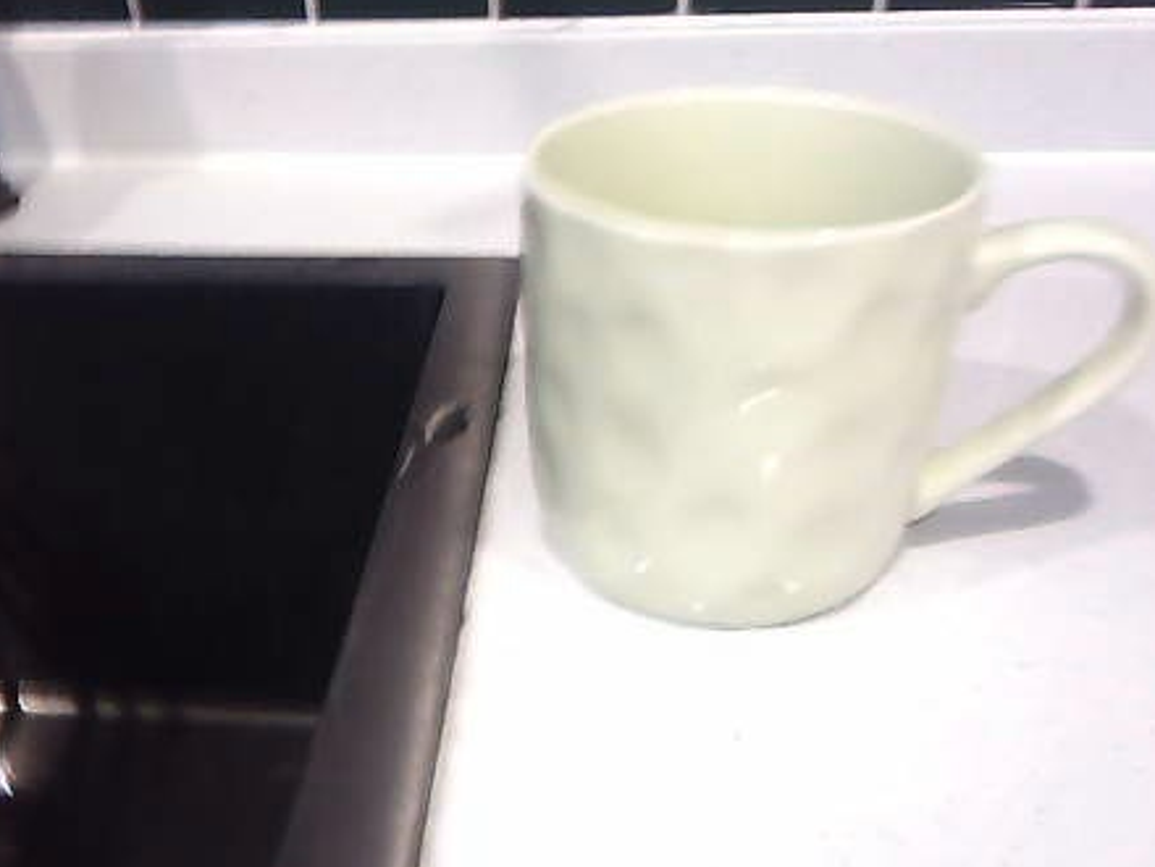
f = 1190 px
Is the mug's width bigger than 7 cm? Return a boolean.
True

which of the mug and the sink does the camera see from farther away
The more distant is the sink.

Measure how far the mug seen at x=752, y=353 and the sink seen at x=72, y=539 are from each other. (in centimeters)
Straight line: 34 cm.

